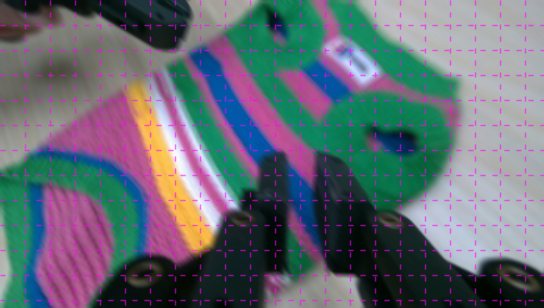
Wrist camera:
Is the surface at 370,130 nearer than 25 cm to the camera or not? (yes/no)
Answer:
Yes
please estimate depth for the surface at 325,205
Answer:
That's 8.5 cm.
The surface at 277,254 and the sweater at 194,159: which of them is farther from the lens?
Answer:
the sweater at 194,159
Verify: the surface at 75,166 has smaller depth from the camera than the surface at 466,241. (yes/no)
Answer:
No
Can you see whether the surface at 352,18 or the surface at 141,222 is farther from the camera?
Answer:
The surface at 352,18.
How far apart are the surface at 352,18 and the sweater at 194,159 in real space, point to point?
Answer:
Best guess: 13.6 cm.
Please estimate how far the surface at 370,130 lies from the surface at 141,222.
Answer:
Roughly 13.2 cm in a straight line.
